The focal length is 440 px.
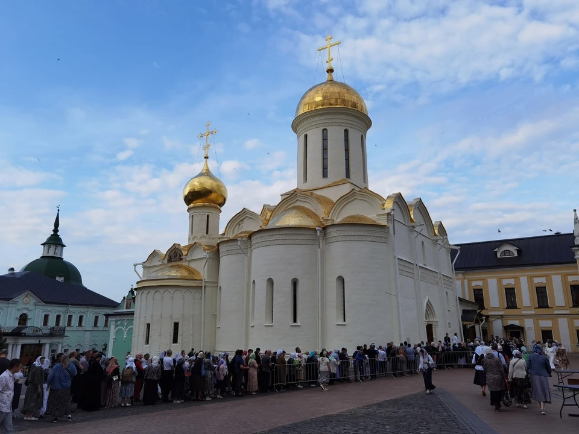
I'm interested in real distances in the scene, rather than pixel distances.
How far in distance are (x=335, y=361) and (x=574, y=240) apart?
24518mm

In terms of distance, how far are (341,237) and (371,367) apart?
5.42m

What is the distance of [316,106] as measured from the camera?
75.5 feet

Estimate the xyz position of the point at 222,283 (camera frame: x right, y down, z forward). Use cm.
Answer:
(-327, 324, 2127)

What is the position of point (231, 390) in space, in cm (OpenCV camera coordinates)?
(-166, 499, 1258)

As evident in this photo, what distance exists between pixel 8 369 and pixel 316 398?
7.08m

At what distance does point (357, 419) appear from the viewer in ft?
26.9

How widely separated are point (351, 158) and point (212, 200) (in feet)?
31.7

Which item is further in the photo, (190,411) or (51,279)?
(51,279)

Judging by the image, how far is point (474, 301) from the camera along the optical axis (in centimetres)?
3325

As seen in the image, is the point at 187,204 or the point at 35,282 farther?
the point at 35,282

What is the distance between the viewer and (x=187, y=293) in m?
22.4

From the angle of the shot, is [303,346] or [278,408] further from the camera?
[303,346]

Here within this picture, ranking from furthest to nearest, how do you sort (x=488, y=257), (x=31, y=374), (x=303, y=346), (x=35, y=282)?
1. (x=35, y=282)
2. (x=488, y=257)
3. (x=303, y=346)
4. (x=31, y=374)

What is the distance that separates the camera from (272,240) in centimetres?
1866

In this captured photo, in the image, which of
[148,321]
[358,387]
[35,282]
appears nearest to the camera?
[358,387]

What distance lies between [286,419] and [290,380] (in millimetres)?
4654

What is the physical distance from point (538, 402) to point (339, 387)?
519cm

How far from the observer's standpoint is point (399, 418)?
8156 millimetres

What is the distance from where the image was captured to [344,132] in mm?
23109

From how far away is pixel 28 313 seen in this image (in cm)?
3838

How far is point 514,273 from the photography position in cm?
3219

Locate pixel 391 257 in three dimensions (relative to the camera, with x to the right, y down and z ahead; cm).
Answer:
(425, 168, 1831)
